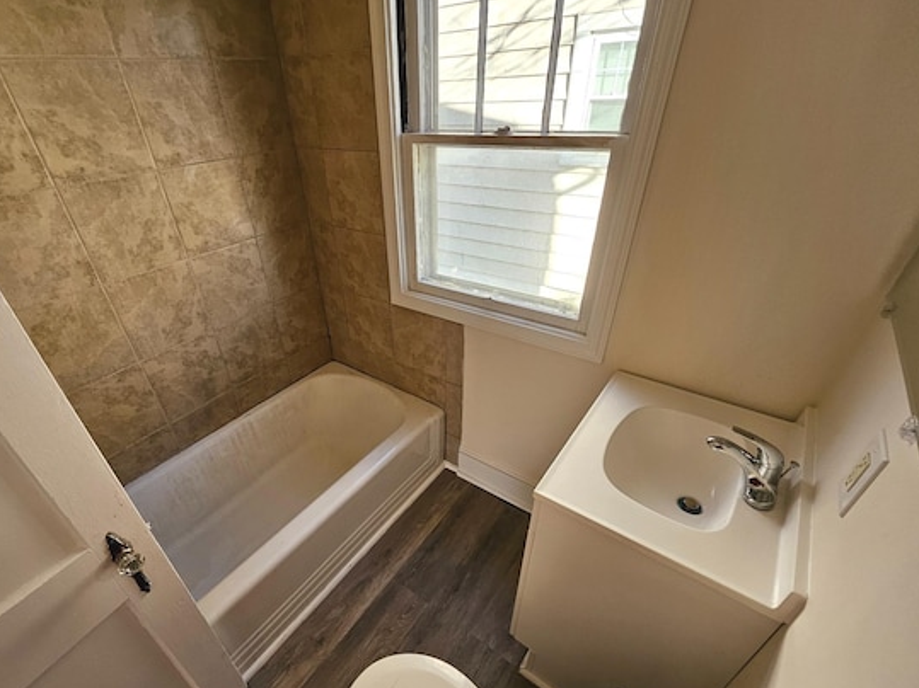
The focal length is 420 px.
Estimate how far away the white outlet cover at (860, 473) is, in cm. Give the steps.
Opposite edges: (883, 430), (840, 517)
True size ≈ 15.1 cm
Size in the image = √((883 − 840)² + (517 − 430)²) = 97 px
Depth = focal length × true size / size in the image = 420 × 15.1 / 97 = 65.4 cm
